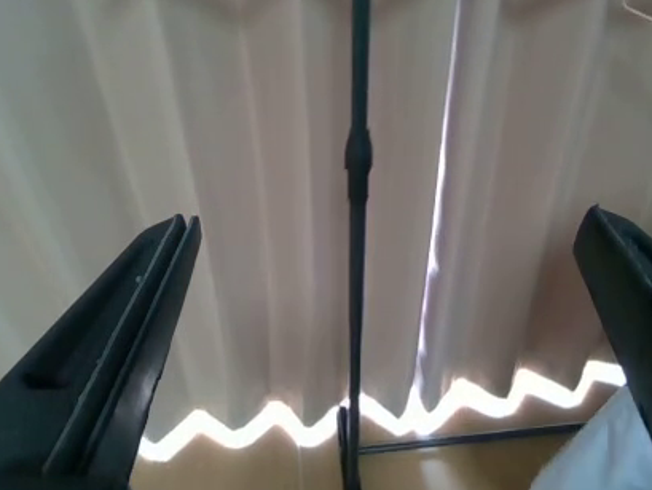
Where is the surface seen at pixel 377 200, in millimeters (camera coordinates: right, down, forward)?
(85, -76, 895)

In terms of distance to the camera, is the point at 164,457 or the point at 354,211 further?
the point at 164,457

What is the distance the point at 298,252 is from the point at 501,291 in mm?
412

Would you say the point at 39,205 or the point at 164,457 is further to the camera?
the point at 164,457

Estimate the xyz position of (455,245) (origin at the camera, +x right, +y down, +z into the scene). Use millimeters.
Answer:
(224, 0, 910)

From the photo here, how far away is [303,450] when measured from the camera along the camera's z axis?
118.7 cm

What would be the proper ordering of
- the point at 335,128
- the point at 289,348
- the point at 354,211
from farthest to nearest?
1. the point at 289,348
2. the point at 335,128
3. the point at 354,211

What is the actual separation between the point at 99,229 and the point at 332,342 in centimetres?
50.1

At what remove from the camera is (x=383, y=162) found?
0.849 meters

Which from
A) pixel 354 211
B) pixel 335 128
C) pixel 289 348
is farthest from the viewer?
pixel 289 348

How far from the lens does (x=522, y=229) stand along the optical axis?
0.928 m

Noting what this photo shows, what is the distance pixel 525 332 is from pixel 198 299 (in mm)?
685

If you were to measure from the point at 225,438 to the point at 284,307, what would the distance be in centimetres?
40.6

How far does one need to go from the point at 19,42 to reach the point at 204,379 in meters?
0.720

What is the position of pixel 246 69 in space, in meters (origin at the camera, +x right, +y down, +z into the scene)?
(-0.115, -0.249, 0.750)

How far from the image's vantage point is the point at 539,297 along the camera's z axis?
104.6cm

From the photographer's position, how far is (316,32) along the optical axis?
0.697m

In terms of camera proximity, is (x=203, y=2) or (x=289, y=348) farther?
(x=289, y=348)

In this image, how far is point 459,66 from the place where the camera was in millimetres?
716

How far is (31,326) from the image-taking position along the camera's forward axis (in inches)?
39.41

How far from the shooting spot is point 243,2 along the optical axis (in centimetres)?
69.5

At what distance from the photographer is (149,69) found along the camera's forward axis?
692 mm

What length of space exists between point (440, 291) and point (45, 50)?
0.738 m
